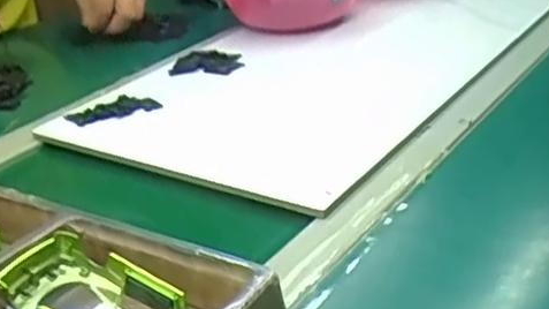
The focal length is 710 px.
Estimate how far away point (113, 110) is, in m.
0.659
